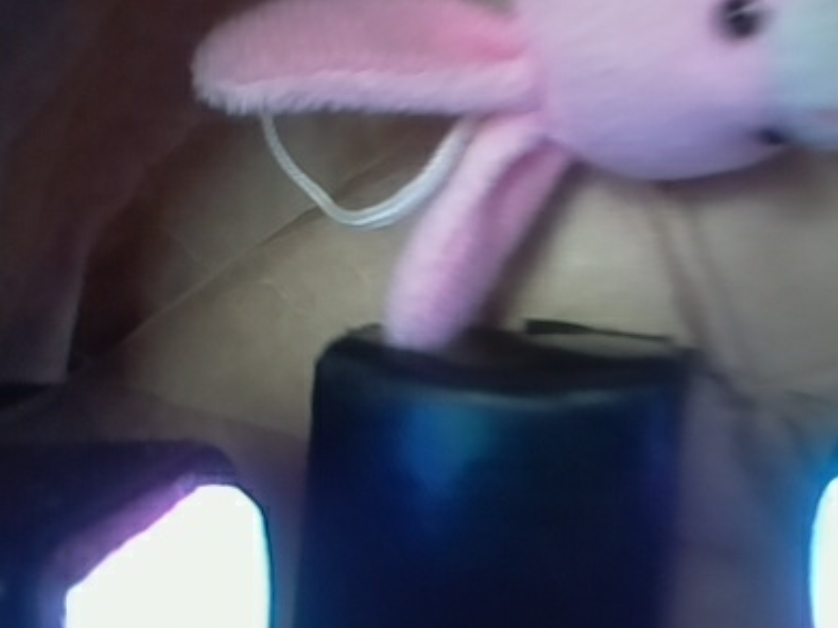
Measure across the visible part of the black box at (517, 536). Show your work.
Real size ~ 3.9 cm
Edge pixels: (303, 518), (666, 549)
Size in the image = sqrt((666 - 303)**2 + (549 - 518)**2) = 364 px
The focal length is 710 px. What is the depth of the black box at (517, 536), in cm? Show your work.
Depth = focal length * real size / size in the image = 710 * 3.9 / 364 = 7.6 cm
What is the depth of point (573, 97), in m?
0.069
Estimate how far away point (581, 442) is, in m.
0.072
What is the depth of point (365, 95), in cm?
6.7
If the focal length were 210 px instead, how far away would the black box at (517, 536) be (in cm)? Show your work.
Depth = focal length * real size / size in the image = 210 * 3.9 / 364 = 2.2 cm
